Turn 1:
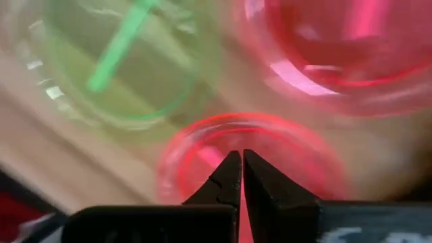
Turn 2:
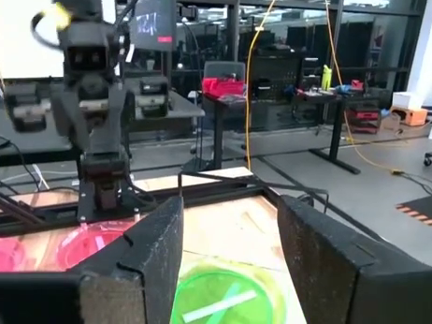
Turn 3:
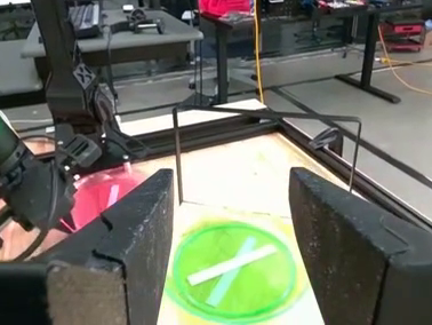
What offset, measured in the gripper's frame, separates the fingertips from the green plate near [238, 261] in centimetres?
right 2.8 centimeters, down 21.2 centimeters, forward 20.6 centimeters
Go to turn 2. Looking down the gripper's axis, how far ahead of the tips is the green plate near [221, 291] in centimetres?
20.8 centimeters
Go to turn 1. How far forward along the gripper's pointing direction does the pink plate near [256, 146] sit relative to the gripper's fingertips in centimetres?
6.3 centimeters
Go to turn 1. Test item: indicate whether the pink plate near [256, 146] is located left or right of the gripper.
right
